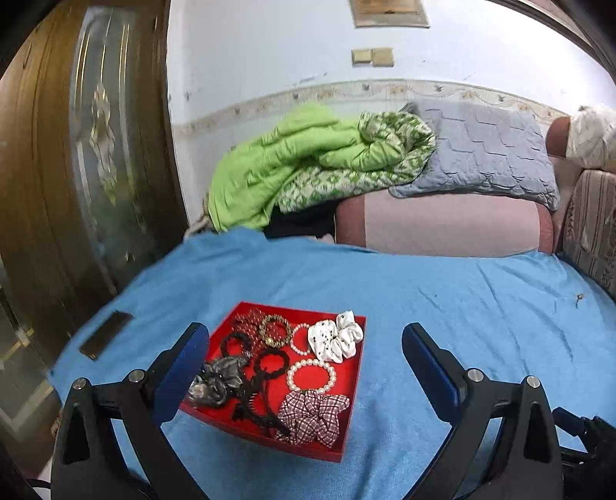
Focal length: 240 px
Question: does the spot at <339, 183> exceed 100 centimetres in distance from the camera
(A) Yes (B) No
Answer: B

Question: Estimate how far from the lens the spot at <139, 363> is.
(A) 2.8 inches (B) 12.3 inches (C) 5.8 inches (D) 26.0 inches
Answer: B

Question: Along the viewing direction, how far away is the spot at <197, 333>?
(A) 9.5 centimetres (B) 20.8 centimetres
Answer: A

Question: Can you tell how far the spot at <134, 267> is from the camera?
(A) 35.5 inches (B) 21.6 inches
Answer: A

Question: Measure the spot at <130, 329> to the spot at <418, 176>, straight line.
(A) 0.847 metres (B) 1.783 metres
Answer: A

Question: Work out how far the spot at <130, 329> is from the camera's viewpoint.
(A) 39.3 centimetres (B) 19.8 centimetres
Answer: A

